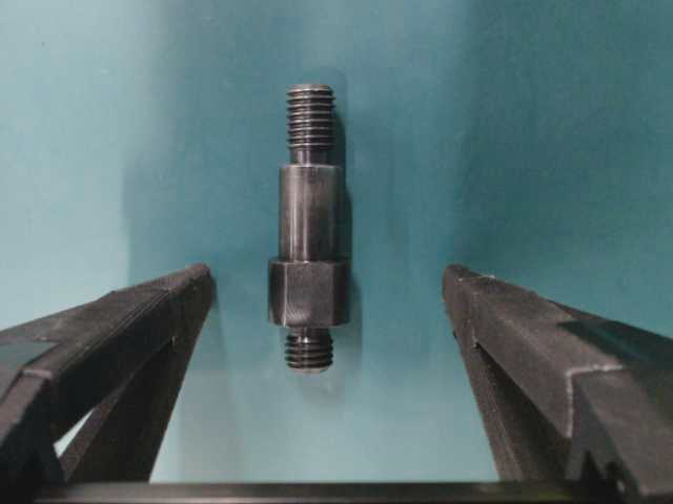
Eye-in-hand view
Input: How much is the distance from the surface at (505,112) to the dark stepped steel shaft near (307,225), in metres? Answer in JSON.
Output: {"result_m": 0.057}
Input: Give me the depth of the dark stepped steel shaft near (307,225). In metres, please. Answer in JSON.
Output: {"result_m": 0.155}
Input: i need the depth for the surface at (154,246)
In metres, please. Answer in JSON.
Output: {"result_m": 0.170}
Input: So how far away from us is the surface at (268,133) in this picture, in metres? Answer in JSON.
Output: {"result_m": 0.166}
